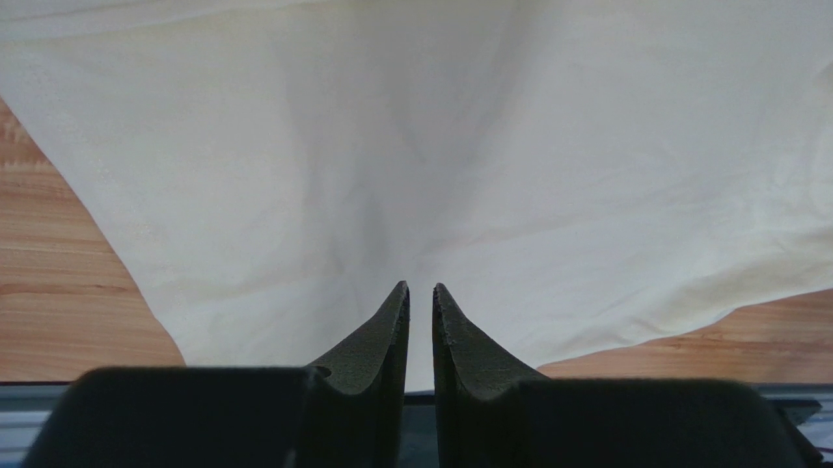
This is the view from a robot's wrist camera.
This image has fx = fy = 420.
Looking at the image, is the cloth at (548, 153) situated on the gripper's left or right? right
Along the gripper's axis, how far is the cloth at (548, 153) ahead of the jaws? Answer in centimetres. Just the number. 10.8
